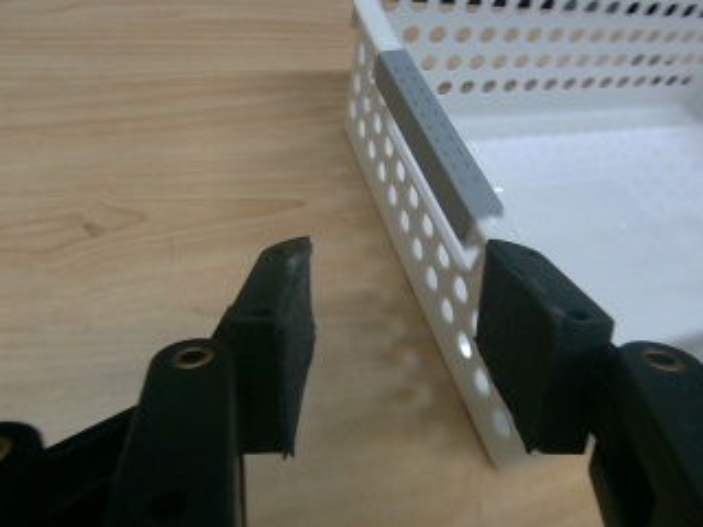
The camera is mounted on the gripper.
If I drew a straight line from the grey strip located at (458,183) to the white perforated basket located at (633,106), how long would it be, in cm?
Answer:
27.2 centimetres
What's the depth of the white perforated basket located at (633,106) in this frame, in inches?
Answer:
13.1 inches
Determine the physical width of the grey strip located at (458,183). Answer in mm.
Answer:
14 millimetres
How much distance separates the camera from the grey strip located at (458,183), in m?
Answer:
0.137 metres
